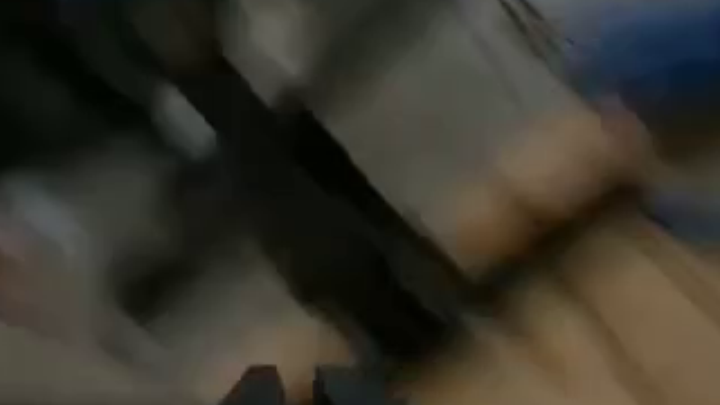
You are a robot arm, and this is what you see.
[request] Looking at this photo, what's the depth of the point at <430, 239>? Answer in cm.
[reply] 70.0
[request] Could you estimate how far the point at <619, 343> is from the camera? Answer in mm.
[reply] 543
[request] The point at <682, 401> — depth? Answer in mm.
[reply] 486
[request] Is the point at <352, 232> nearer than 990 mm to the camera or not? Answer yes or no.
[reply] yes
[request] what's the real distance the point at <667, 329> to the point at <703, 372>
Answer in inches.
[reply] 1.7
